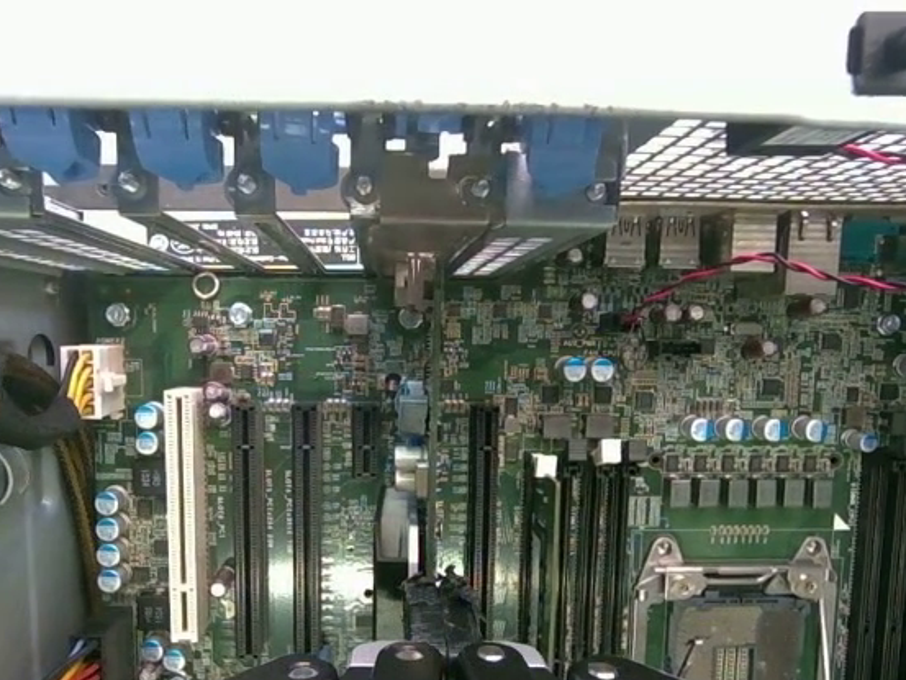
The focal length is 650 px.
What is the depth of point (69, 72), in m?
0.07
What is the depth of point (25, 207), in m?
0.11
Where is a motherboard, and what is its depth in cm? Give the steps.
Location: (631, 471)
Endpoints: (95, 472), (860, 499)
Span in the image = sqrt((860 - 95)**2 + (499 - 472)**2) = 765 px
True span ~ 27.4 cm
Distance from the camera = focal length * true span / span in the image = 650 * 27.4 / 765 = 23.3 cm
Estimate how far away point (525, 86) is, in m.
0.07
